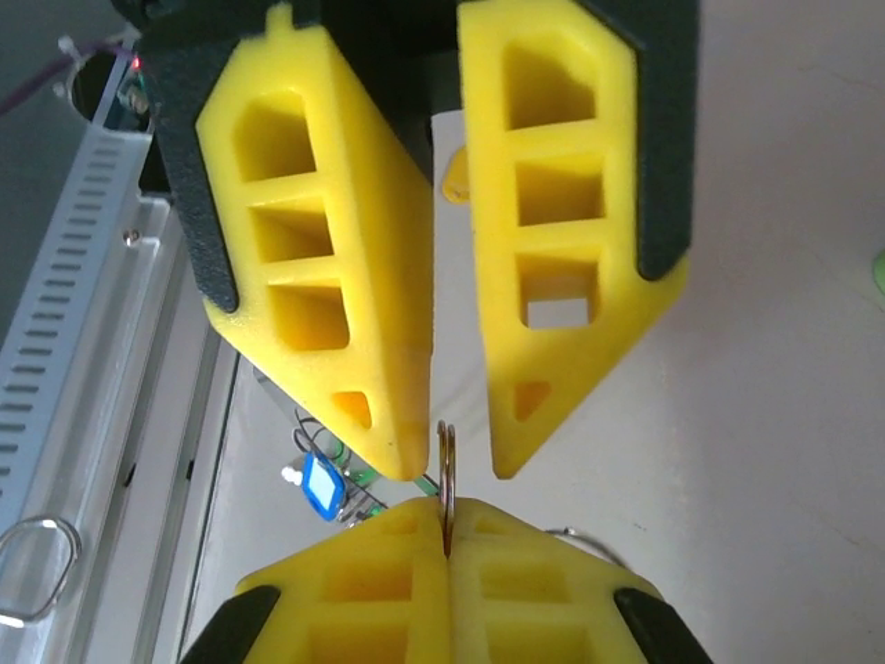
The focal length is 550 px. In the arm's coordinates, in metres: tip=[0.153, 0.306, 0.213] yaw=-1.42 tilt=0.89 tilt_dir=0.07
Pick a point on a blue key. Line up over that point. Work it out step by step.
Blue key: pixel (321, 484)
Where the gripper would land: (406, 558)
Offset right in the picture ≈ -0.045 m
Offset up in the picture ≈ 0.035 m
Picture right, in the arm's axes = (cos(yaw), sin(yaw)) = (cos(-1.42), sin(-1.42)) = (0.150, -0.989)
Picture up, in the arm's axes = (-sin(yaw), cos(yaw)) = (0.989, 0.150)
Move = offset right × picture right + offset up × picture up = -0.045 × (0.150, -0.989) + 0.035 × (0.989, 0.150) = (0.028, 0.050) m
Goal = tip + move = (0.153, 0.306) + (0.028, 0.050) = (0.181, 0.356) m
Length of the move = √(0.028² + 0.050²) = 0.057 m
Lined up before moving (within 0.02 m)? 0.057 ≥ 0.02, so no
